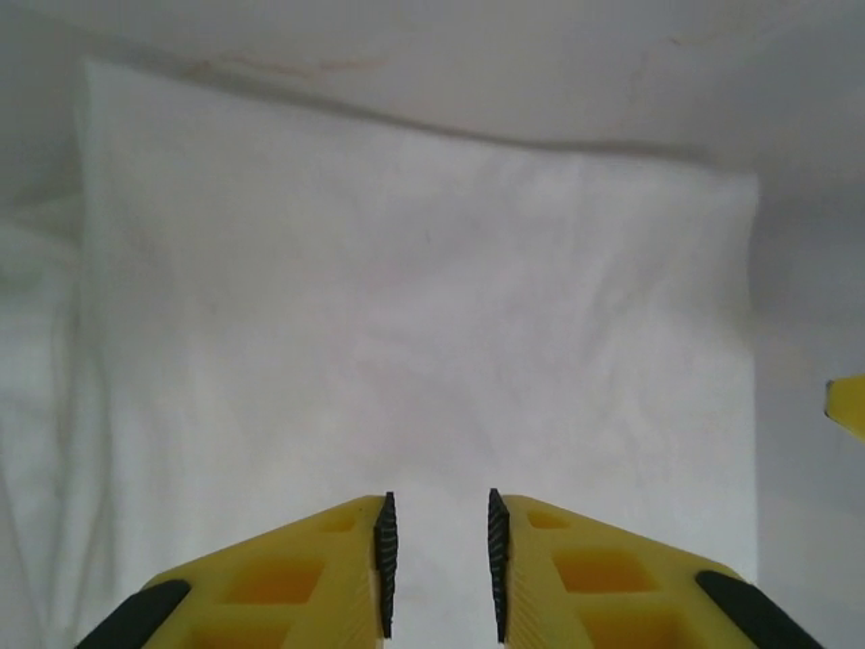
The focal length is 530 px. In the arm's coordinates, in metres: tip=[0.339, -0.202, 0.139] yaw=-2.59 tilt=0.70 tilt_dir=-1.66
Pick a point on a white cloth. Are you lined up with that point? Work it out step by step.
White cloth: at (406, 298)
Going straight down, the gripper lands at: (300, 445)
Error right in the image ≈ 0.043 m
Error up in the image ≈ 0.058 m
Image right, in the arm's axes = (cos(yaw), sin(yaw)) = (cos(-2.59), sin(-2.59)) = (-0.852, -0.524)
Image up, in the arm's axes = (-sin(yaw), cos(yaw)) = (0.524, -0.852)
Move = error right · image right + error up · image up = 0.043 · (-0.852, -0.524) + 0.058 · (0.524, -0.852) = (-0.006, -0.072) m
New position = tip + move = (0.339, -0.202) + (-0.006, -0.072) = (0.333, -0.274) m
Distance to move = √((-0.006)² + (-0.072)²) = 0.072 m
Lined up (within 0.02 m)? 0.072 ≥ 0.02, so no
